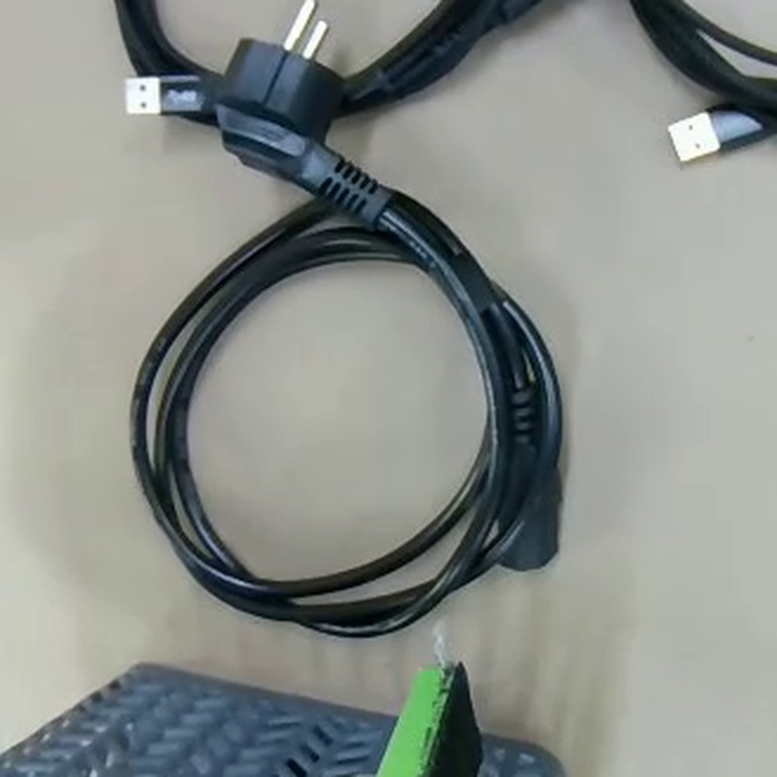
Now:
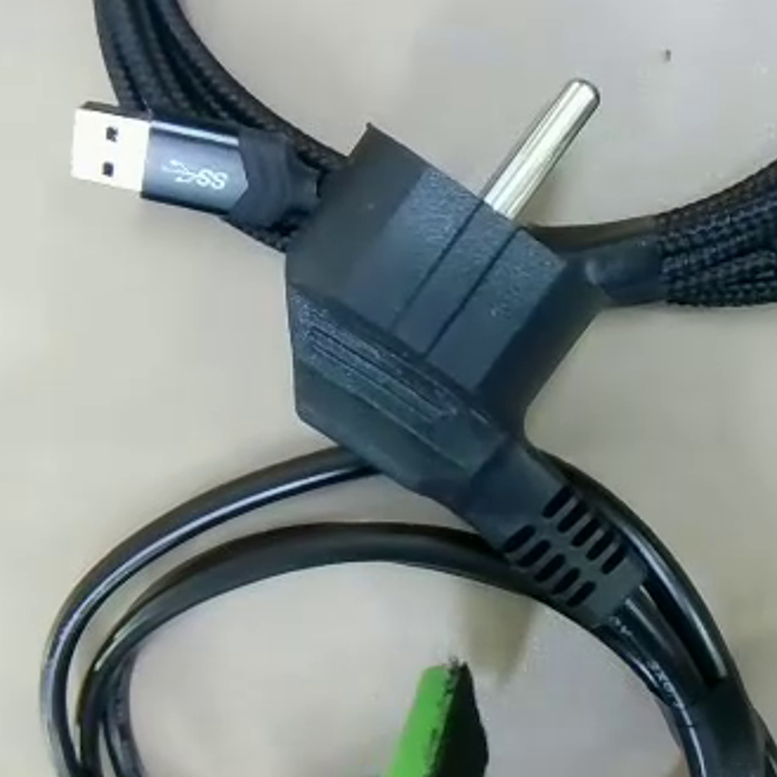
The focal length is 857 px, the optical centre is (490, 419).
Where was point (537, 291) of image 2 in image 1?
[301, 70]
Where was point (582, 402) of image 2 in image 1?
[380, 161]
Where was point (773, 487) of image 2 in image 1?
[486, 175]
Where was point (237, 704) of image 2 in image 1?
[248, 414]
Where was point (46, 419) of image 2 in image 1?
[126, 268]
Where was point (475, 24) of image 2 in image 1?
[295, 8]
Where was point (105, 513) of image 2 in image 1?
[163, 312]
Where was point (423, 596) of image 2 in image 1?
[332, 296]
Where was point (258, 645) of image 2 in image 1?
[254, 365]
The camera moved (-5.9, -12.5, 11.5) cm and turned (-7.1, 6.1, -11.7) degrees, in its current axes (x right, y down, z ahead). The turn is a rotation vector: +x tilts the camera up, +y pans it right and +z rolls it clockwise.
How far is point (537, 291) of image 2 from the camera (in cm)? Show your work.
Match in image 1: (301, 70)
Lens distortion: too large to triangulate
Depth by eye ≈ 9.6 cm
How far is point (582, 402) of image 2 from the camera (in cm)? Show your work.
Match in image 1: (380, 161)
Lens distortion: too large to triangulate
Depth by eye ≈ 14.4 cm
